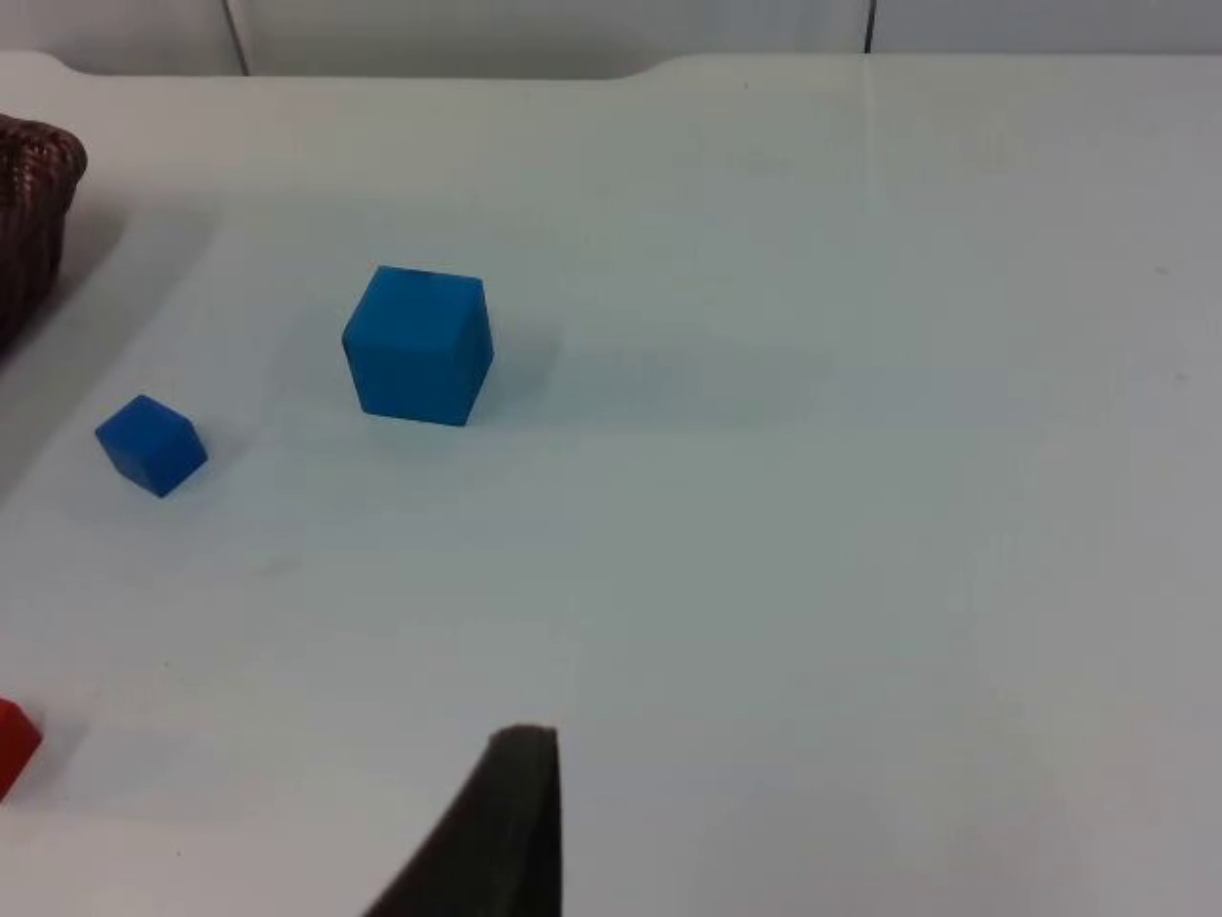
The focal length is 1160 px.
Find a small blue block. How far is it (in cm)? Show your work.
Position in the image: (151, 446)
Edge pixels: (121, 407), (182, 480)
Span in the image = √((182 - 121)² + (480 - 407)²) = 95 px
Real span ≈ 4.0 cm
Depth = focal length · real span / span in the image = 1160 · 4.0 / 95 = 48.8 cm
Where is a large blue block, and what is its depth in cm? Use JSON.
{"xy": [417, 344], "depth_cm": 49.8}
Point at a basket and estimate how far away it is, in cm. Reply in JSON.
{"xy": [39, 191], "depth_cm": 53.7}
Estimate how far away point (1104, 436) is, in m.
0.514
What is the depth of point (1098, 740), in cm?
42.1
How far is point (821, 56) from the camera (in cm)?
72.4
